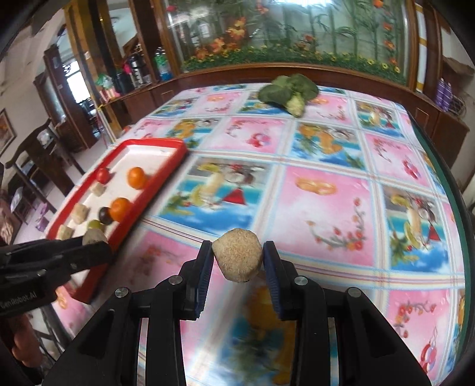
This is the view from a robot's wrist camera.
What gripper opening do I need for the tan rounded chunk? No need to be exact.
about 3 cm

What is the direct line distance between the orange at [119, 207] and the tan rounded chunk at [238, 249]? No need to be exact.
about 19 cm

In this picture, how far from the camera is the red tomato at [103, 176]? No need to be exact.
about 29 cm

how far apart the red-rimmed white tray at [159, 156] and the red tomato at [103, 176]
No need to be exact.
about 13 cm

